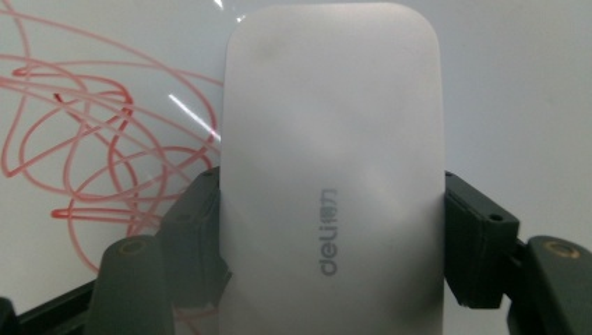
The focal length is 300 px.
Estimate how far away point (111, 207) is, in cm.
11.3
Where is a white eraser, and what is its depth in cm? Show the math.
Position in the image: (331, 162)
Edge pixels: (221, 168), (443, 168)
Size in the image = 443 - 221 = 222 px
Physical size ~ 5.9 cm
Depth = focal length * physical size / size in the image = 300 * 5.9 / 222 = 8.0 cm
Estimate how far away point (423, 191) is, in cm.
7.9
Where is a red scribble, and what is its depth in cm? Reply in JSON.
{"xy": [57, 92], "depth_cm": 11.5}
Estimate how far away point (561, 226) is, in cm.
11.2
